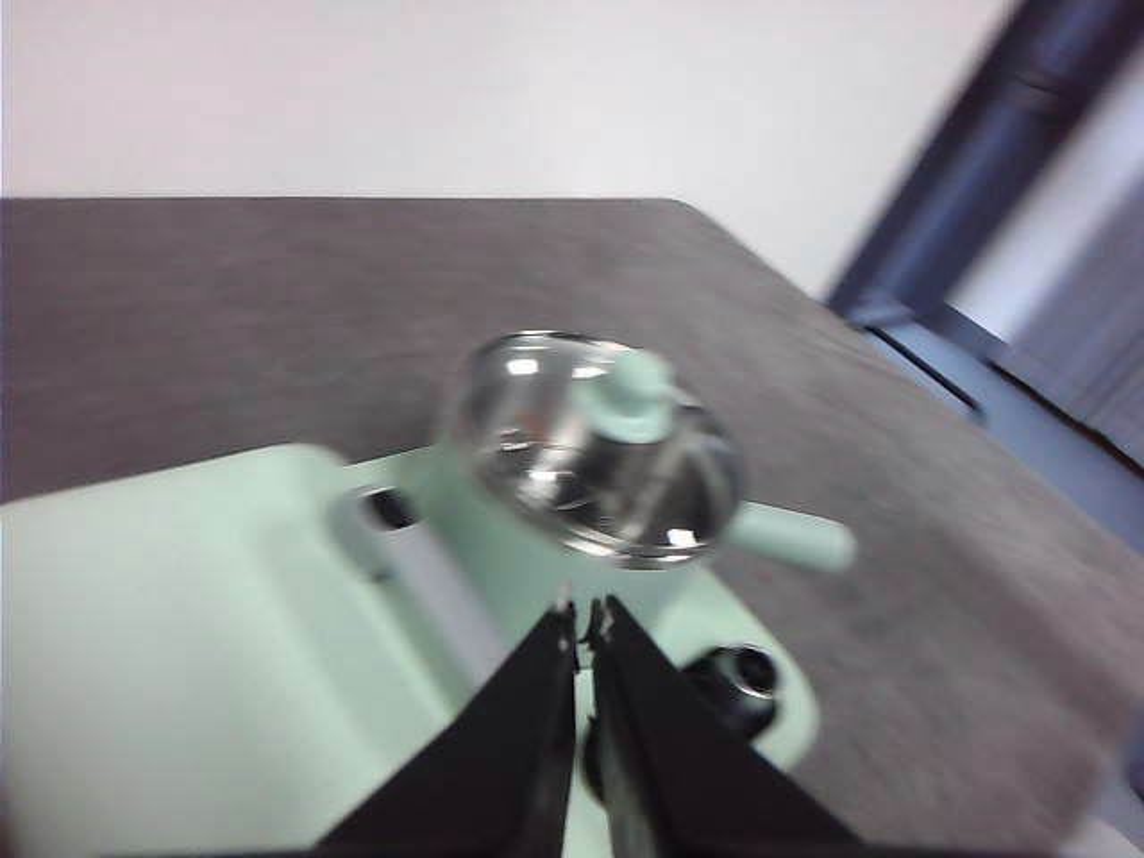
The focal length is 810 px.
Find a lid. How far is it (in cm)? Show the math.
Location: (578, 428)
Endpoints: (472, 357), (725, 526)
Apparent span = sqrt((725 - 472)^2 + (526 - 357)^2) = 304 px
Physical span: about 15.2 cm
Distance from the camera = focal length * physical span / apparent span = 810 * 15.2 / 304 = 40.5 cm
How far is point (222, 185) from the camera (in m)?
0.704
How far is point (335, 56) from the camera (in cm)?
68.6
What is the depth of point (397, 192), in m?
0.828
